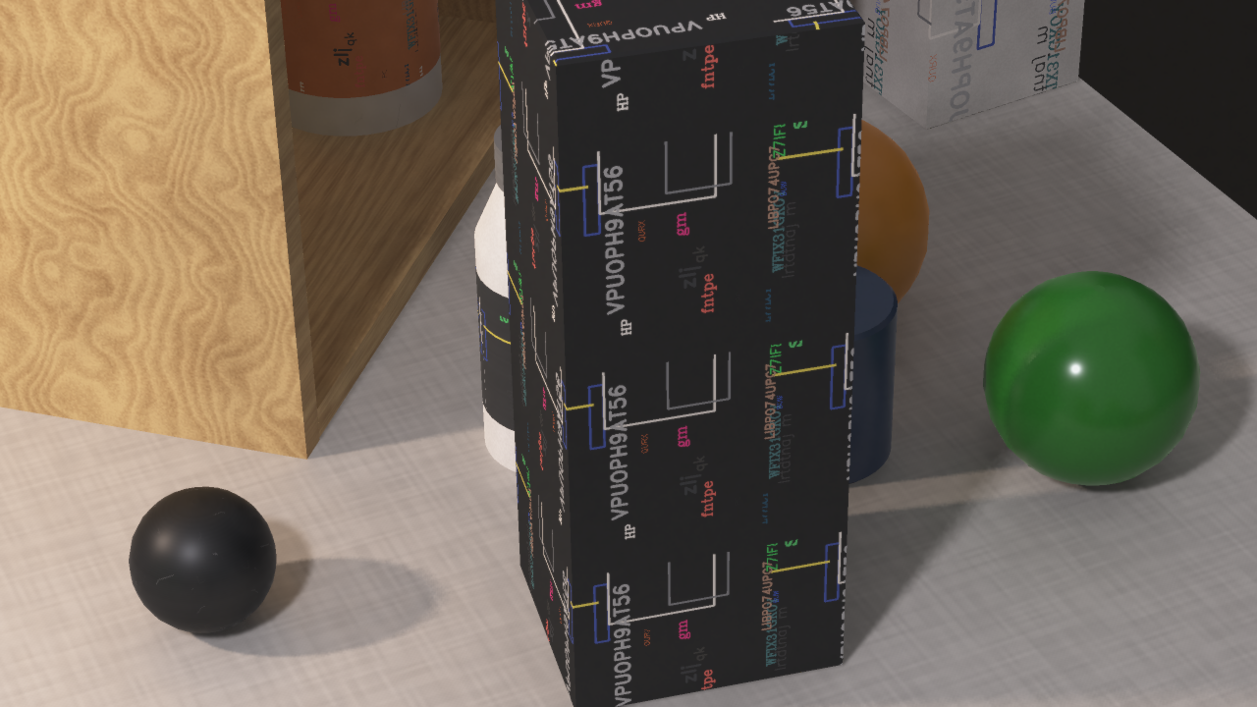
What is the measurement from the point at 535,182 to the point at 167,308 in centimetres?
18.4

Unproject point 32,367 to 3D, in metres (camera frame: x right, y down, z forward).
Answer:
(-0.179, 0.004, 0.890)

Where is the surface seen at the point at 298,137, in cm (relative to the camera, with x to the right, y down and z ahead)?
(-11.3, -7.4, 101.5)

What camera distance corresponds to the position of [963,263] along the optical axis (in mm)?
962

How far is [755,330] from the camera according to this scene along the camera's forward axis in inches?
28.67

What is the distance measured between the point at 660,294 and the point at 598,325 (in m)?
0.017

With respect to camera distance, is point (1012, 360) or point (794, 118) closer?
point (794, 118)

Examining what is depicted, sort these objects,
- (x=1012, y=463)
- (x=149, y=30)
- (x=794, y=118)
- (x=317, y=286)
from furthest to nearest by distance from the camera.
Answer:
(x=317, y=286) > (x=1012, y=463) > (x=149, y=30) > (x=794, y=118)

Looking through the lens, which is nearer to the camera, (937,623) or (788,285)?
(788,285)

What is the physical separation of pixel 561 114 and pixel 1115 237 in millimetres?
343

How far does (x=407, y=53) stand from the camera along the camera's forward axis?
1.006m

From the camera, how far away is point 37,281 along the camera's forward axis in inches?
34.28

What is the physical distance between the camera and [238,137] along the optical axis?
0.821m

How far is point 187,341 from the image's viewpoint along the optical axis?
0.867 metres

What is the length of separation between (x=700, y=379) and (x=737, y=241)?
4.0 cm

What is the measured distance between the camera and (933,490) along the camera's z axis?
2.828 feet

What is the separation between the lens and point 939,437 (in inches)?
34.79

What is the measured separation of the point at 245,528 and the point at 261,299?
8.3 cm

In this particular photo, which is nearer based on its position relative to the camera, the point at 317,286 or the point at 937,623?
the point at 937,623

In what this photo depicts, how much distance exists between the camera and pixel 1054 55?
41.20 inches

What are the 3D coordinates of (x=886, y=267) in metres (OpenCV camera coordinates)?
(0.078, -0.026, 0.894)

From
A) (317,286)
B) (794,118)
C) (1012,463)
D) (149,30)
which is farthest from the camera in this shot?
(317,286)

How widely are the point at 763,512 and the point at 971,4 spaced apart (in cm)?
31.1
